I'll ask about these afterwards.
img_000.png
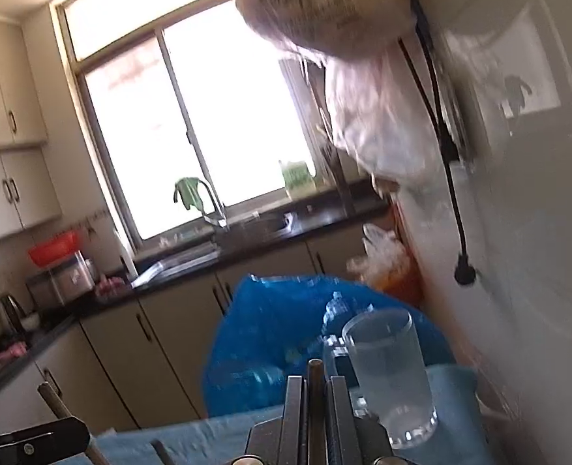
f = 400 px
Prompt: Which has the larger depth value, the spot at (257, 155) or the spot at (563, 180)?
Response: the spot at (257, 155)

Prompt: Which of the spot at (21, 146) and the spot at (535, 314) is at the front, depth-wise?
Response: the spot at (535, 314)

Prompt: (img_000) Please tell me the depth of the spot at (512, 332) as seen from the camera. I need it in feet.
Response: 1.6 feet

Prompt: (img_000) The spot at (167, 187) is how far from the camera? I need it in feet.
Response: 7.1 feet

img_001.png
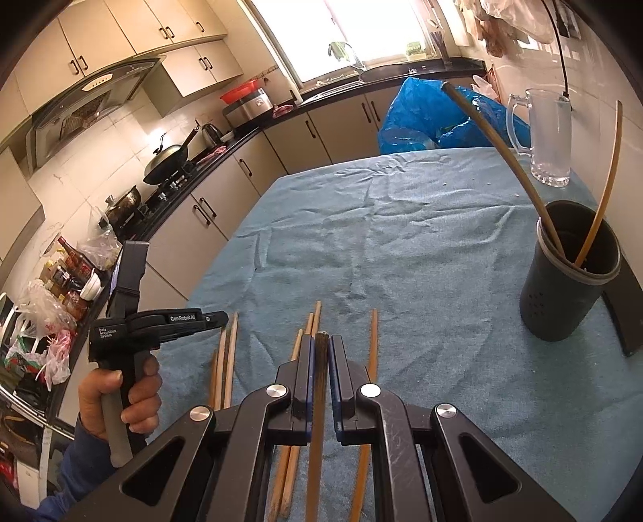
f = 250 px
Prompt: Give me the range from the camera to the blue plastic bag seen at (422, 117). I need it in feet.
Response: 1.8 feet

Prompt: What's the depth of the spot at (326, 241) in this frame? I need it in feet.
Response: 1.2 feet

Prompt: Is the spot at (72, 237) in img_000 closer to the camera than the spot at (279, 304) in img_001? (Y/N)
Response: N

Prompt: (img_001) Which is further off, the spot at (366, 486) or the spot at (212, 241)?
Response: the spot at (212, 241)

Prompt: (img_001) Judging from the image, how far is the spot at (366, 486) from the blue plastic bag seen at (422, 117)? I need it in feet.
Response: 2.6 feet

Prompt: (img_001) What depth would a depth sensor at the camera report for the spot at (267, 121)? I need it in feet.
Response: 4.6 feet

